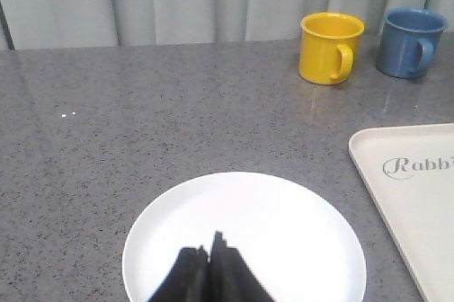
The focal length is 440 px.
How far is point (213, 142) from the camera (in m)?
0.48
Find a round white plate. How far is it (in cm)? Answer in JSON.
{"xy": [297, 244], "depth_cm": 37.3}
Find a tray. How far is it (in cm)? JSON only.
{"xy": [429, 175], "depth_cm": 43.3}
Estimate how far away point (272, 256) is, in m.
0.36
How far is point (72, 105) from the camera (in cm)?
54.5
